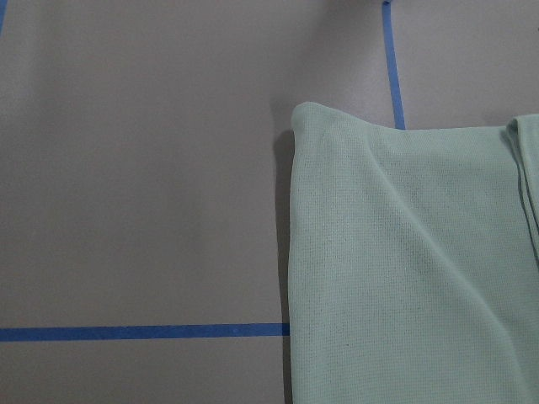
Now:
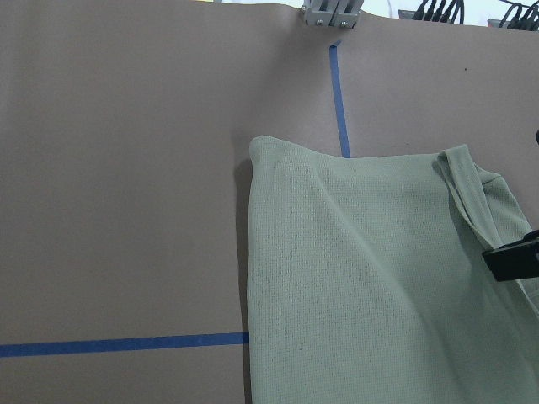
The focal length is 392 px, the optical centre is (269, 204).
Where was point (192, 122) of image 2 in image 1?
[227, 88]
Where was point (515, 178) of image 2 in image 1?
out of view
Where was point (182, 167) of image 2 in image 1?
[216, 137]
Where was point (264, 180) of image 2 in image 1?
[308, 153]
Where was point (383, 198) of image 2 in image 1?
[443, 176]
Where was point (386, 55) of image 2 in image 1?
[447, 13]
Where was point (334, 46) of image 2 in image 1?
[388, 3]
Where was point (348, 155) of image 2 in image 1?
[402, 125]
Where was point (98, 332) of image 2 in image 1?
[126, 318]
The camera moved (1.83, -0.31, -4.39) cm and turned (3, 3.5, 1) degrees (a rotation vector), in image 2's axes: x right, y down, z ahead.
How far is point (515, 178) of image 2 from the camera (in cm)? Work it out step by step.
Match in image 1: out of view, so can't triangulate
Estimated depth ≈ 47.7 cm
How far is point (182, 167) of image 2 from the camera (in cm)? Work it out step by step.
Match in image 1: (216, 137)
Lens distortion: small
With the camera's turn undone = (216, 137) rotated by (-3, -3.5, -1) degrees = (191, 159)
Parallax in x = 191 - 182 = 9 px, too small to triangulate
Estimated depth ≈ 41.0 cm
